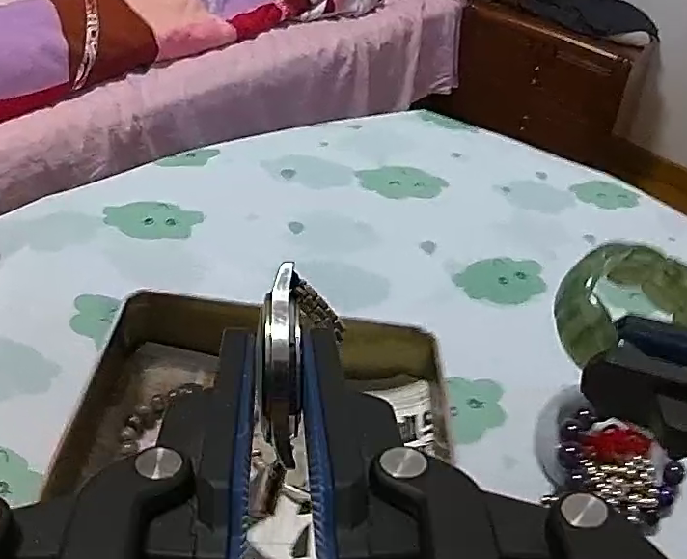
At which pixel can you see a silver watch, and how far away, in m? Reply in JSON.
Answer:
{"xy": [288, 349], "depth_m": 0.115}

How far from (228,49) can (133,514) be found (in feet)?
3.645

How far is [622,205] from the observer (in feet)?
1.512

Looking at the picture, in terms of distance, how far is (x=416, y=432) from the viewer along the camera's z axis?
26.9cm

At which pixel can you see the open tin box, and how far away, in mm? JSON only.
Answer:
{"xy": [160, 311], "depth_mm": 276}

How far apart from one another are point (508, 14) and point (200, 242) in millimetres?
1489

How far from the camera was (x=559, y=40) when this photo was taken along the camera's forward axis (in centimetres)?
145.6

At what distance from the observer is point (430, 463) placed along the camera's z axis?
0.273 feet

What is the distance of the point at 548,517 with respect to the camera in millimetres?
75

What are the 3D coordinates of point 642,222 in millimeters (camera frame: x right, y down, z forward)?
(247, -39, 444)

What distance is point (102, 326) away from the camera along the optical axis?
0.299m

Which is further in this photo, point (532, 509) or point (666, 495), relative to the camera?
point (666, 495)

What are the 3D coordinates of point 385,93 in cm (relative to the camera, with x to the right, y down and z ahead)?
(10.9, -45.2, 140.8)

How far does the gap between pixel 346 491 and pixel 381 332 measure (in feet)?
0.658

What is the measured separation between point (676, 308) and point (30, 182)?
807 mm

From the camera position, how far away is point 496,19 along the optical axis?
153.3cm

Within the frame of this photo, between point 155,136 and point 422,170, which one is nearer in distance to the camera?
point 422,170

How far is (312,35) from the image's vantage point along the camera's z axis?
1.206m

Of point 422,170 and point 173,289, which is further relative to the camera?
point 422,170
